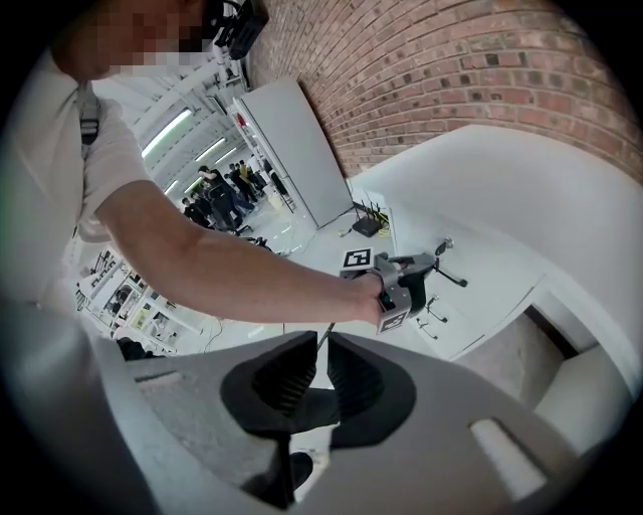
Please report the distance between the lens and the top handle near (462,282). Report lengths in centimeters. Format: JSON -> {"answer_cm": 22.6}
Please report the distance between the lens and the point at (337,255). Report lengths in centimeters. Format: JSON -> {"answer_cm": 132.7}
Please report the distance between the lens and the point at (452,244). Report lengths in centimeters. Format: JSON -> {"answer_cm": 21.0}
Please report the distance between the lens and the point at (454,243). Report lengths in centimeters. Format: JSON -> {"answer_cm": 20.4}
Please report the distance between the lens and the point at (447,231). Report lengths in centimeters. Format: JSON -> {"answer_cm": 20.3}
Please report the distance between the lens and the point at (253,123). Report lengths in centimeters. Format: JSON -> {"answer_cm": 97.7}
